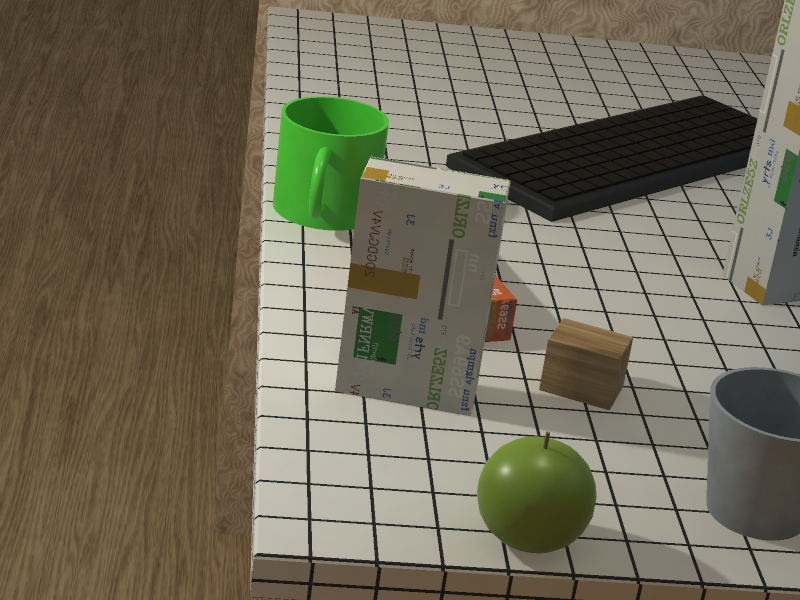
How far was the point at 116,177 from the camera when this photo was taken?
10.339 feet

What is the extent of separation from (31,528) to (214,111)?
1499 mm

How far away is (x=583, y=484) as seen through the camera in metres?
0.995

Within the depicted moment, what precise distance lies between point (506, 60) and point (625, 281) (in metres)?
0.515

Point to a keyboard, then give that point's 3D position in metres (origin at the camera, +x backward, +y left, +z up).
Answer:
(616, 156), at (-1.566, -0.194, 0.129)

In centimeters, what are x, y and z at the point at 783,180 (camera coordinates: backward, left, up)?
(-132.3, -29.1, 9.1)

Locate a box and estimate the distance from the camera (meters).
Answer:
[420, 284], 1.117 meters

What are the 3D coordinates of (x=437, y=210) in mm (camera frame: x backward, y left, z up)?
(-1093, -23, 56)

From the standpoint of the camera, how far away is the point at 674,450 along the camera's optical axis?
45.12 inches

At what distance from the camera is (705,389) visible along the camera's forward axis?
122.7cm

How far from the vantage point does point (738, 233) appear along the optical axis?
4.525 ft

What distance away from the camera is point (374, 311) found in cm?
113.0

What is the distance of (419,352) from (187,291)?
1684mm

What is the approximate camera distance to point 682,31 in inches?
76.10

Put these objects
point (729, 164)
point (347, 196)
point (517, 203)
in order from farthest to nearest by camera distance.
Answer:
point (729, 164)
point (517, 203)
point (347, 196)

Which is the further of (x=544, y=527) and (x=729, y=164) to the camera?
(x=729, y=164)

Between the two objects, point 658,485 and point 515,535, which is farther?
point 658,485

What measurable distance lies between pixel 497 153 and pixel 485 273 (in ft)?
1.466

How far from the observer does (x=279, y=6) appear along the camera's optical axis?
6.210ft
